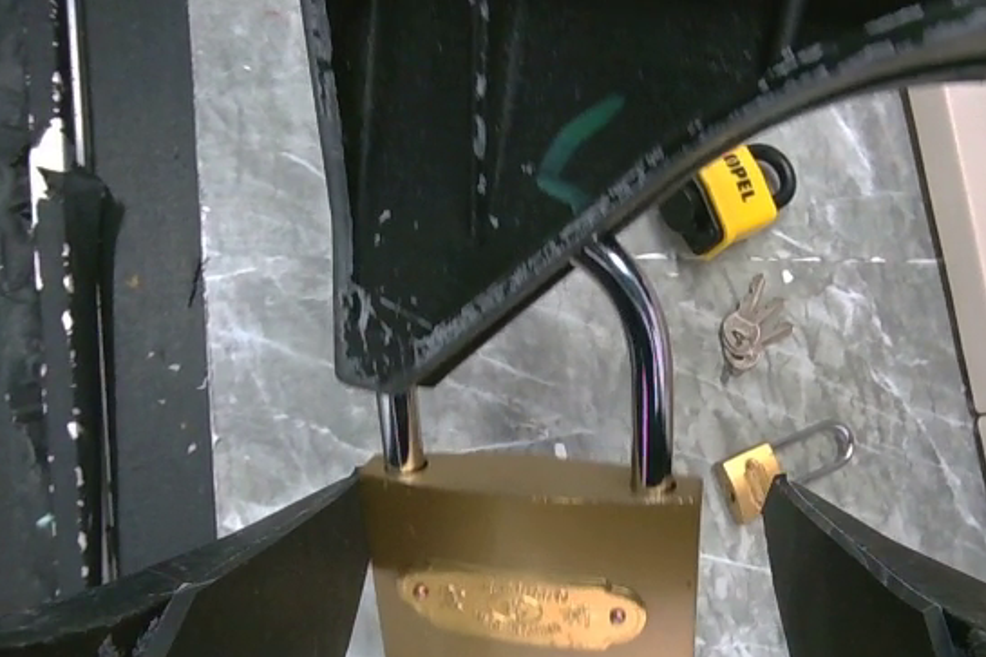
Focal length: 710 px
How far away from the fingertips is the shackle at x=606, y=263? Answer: 5.6 centimetres
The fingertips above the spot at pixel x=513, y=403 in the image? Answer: no
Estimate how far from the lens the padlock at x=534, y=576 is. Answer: 13.3 centimetres
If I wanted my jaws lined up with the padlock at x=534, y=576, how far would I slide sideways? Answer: 0.5 centimetres to the left
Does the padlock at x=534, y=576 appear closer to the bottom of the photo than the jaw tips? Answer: yes
